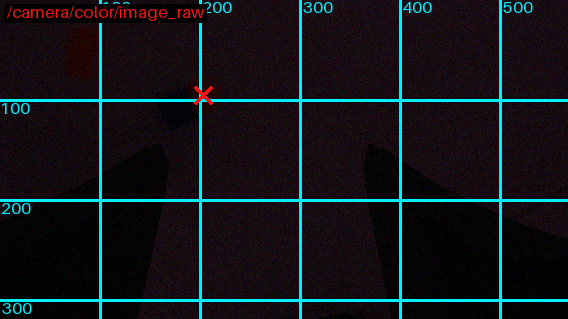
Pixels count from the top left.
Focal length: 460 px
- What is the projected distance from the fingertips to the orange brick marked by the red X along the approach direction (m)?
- Estimated 0.076 m.
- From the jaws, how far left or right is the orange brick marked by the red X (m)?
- Best guess: 0.035 m left.
